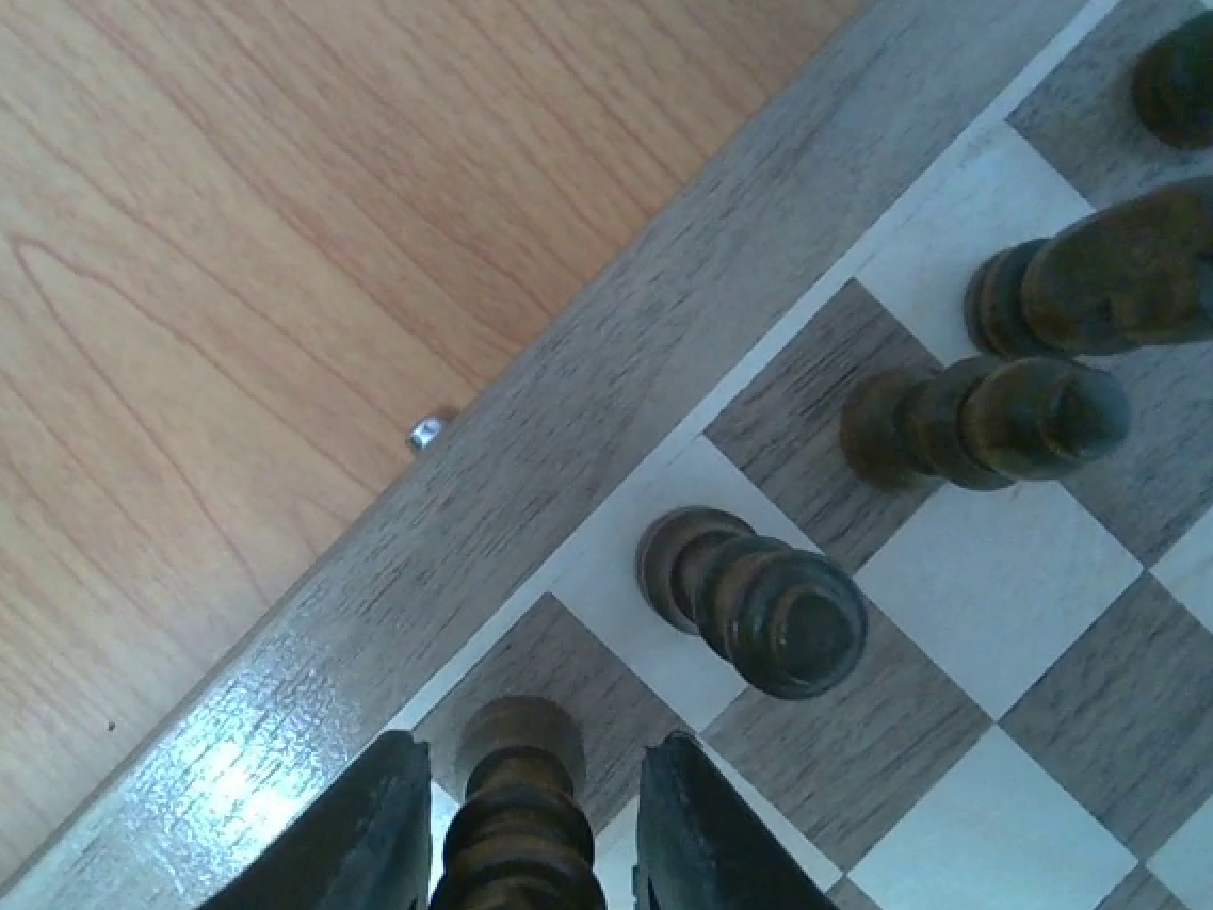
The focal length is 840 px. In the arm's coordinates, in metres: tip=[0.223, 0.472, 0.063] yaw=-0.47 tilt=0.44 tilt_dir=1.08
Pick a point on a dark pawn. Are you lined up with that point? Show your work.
Dark pawn: at (985, 425)
Spot straight below the gripper: (543, 782)
Offset right in the image ≈ 0.044 m
Offset up in the image ≈ 0.041 m
Image right, in the arm's axes = (cos(yaw), sin(yaw)) = (cos(-0.47), sin(-0.47)) = (0.892, -0.453)
Image up, in the arm's axes = (-sin(yaw), cos(yaw)) = (0.453, 0.892)
Move = offset right × image right + offset up × image up = 0.044 × (0.892, -0.453) + 0.041 × (0.453, 0.892) = (0.058, 0.017) m
Target = tip + move = (0.223, 0.472) + (0.058, 0.017) = (0.281, 0.489) m
Distance to move = √(0.058² + 0.017²) = 0.060 m
Lined up (within 0.02 m)? 0.060 ≥ 0.02, so no
